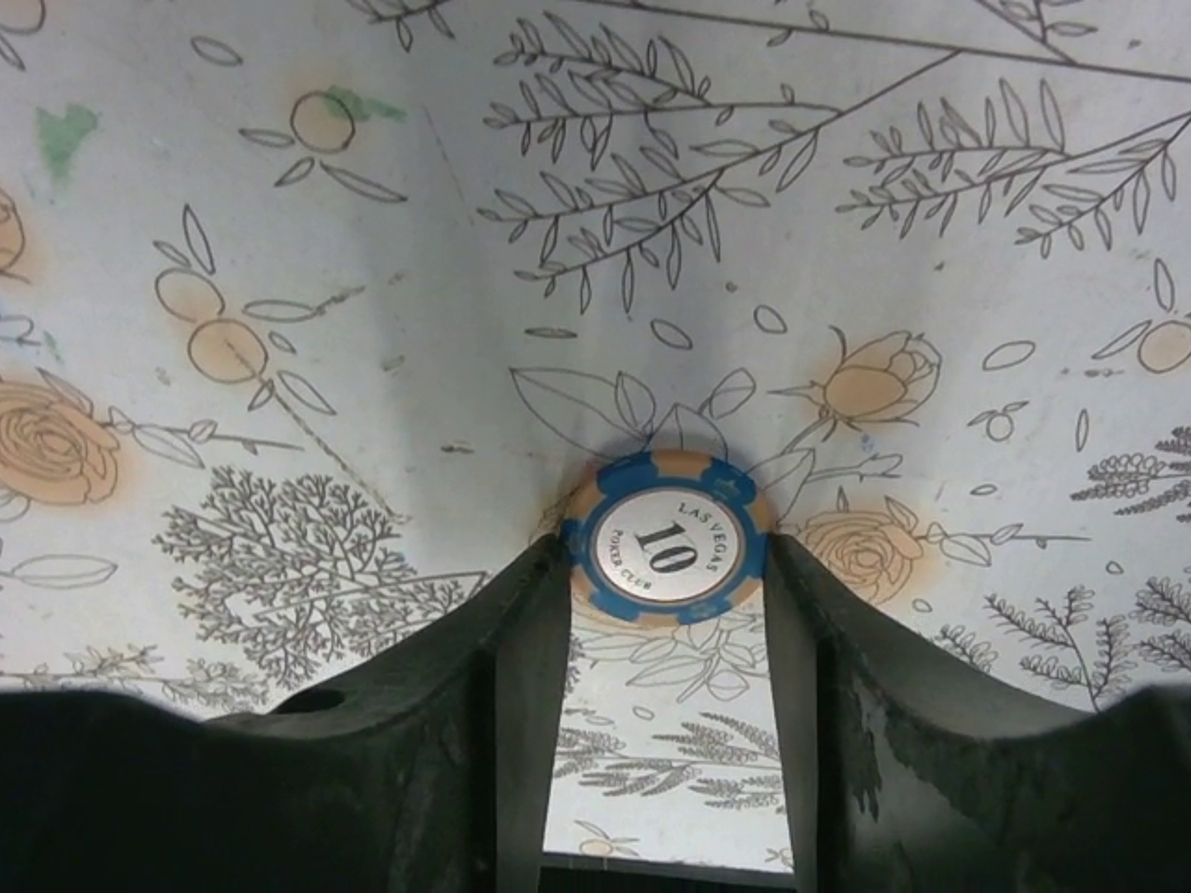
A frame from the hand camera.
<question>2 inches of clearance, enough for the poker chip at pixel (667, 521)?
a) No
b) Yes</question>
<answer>b</answer>
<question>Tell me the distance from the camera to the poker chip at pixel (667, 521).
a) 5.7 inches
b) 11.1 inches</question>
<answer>a</answer>
